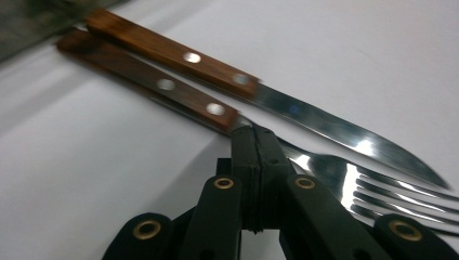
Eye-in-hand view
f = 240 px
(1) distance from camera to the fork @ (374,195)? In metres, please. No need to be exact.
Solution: approximately 0.11 m
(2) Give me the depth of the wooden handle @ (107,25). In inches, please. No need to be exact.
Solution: approximately 5 in
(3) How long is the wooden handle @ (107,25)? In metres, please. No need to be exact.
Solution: approximately 0.10 m
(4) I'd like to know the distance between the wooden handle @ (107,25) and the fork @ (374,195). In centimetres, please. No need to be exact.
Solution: approximately 16 cm
